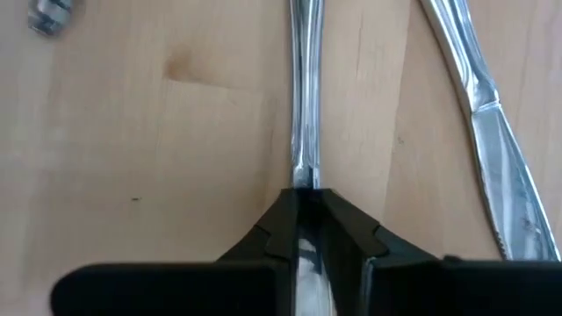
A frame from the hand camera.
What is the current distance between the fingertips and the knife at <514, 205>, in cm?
7.8 cm

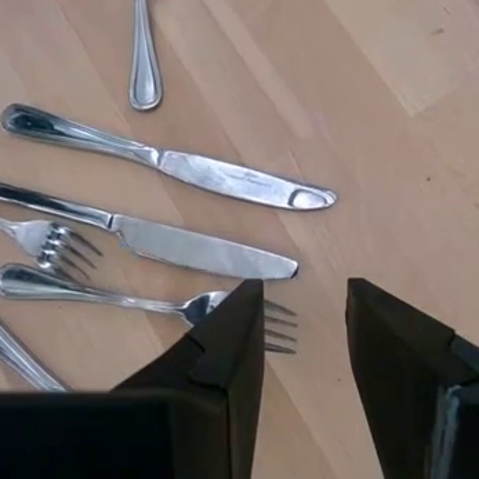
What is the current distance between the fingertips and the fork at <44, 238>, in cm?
21.9 cm

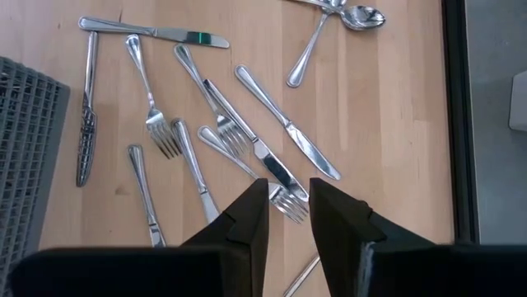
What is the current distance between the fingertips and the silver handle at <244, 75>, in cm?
30.6 cm

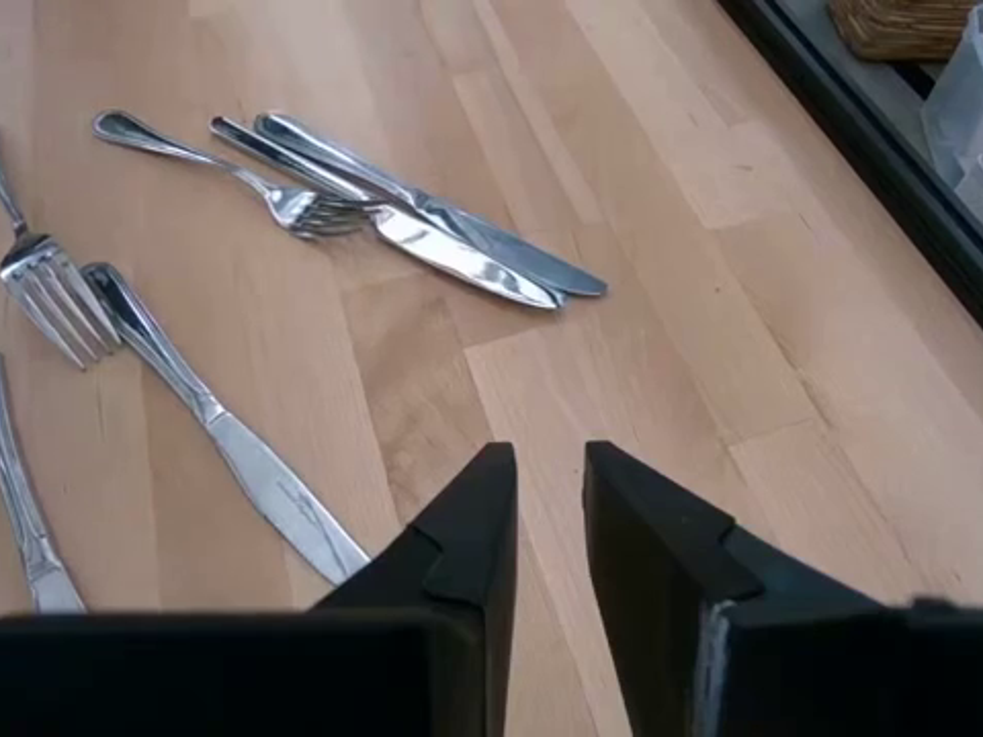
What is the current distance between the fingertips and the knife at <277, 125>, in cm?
32.4 cm

